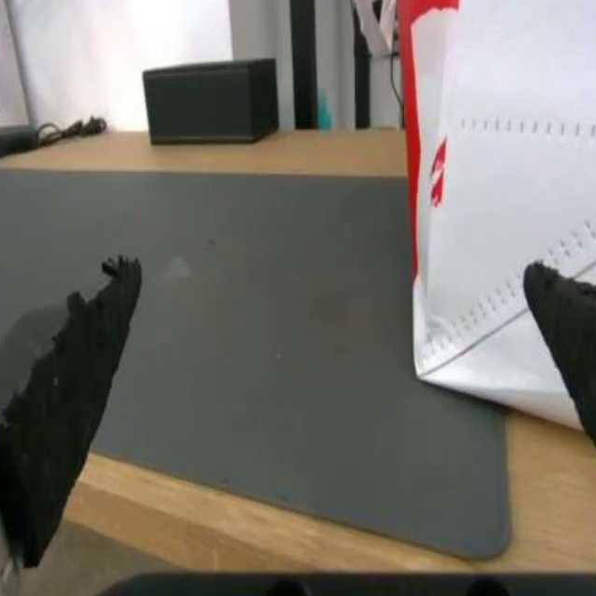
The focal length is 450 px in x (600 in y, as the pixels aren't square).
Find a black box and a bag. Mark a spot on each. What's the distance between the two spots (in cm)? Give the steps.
Black box: pixel (212, 100), depth ≈ 75.0 cm
Bag: pixel (571, 70), depth ≈ 17.7 cm
Difference across the image ≈ 29.4 cm
Depth difference = 75.0 - 17.7 = 57.3 cm
Straight-line distance = sqrt(difference across the image^2 + depth difference^2) = sqrt(29.4^2 + 57.3^2) = 64.4 cm
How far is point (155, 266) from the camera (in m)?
0.40
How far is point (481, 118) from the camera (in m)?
0.20
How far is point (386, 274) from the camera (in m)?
0.35
